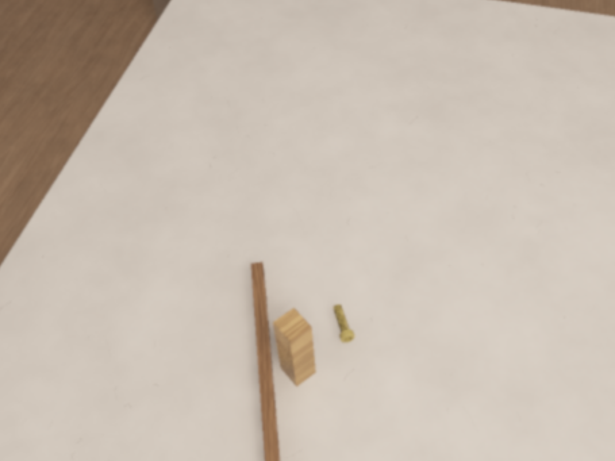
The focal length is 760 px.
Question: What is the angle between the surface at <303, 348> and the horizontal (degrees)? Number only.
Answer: 90

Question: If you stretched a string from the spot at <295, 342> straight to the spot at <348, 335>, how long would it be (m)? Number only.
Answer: 0.075

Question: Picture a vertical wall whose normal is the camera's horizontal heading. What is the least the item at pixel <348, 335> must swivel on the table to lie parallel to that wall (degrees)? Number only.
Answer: 75

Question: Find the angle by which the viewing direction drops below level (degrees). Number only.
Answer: 52

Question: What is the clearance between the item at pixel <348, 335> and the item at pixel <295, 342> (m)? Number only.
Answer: 0.031

